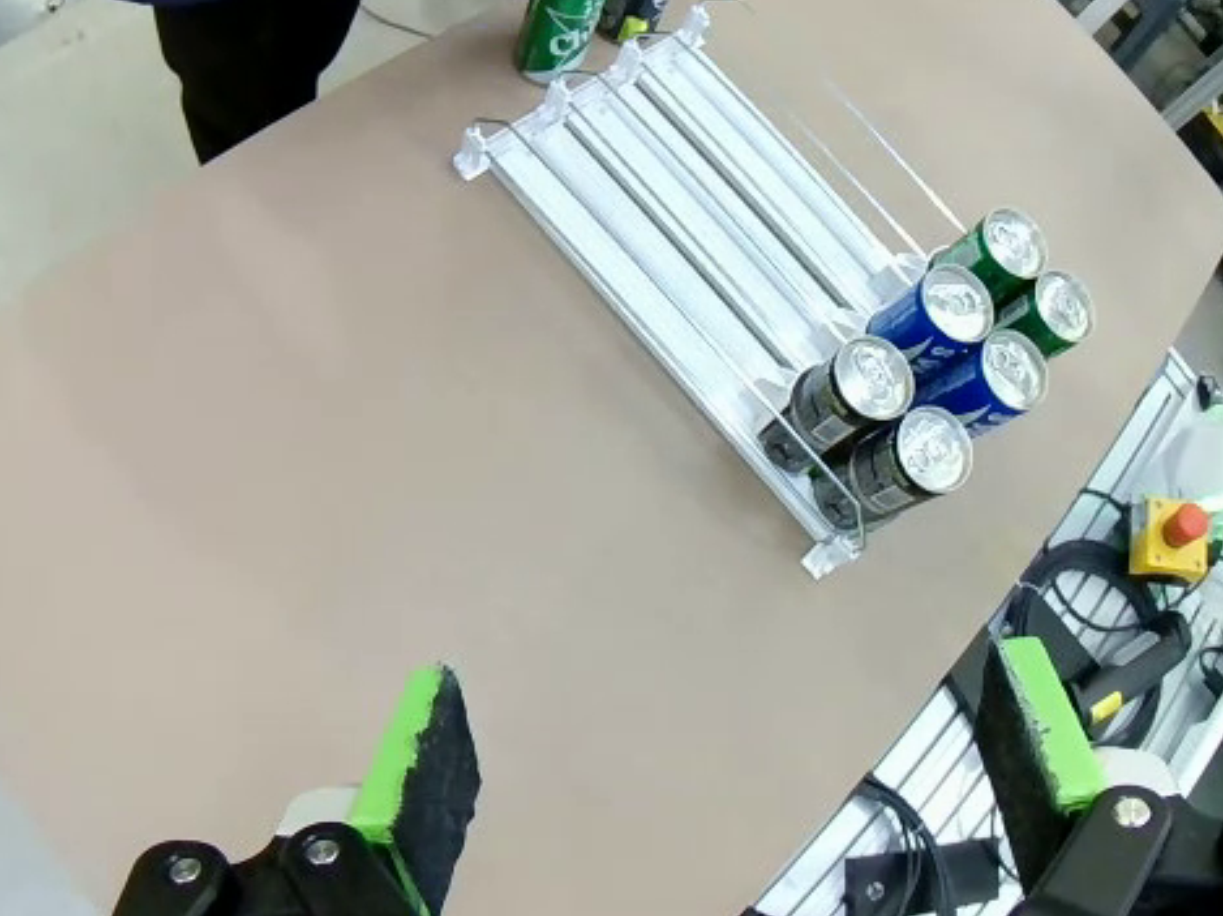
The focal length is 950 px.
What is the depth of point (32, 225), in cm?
137.8
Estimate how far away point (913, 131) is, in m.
0.781
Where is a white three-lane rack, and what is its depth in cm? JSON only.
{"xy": [650, 170], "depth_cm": 67.4}
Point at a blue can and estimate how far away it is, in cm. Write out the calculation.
Position in the image: (942, 319)
Edge pixels: (912, 291), (966, 354)
Apparent size = sqrt((966 - 912)**2 + (354 - 291)**2) = 83 px
True size ~ 5.0 cm
Depth = focal length * true size / apparent size = 950 * 5.0 / 83 = 57.2 cm
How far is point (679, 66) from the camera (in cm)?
71.6
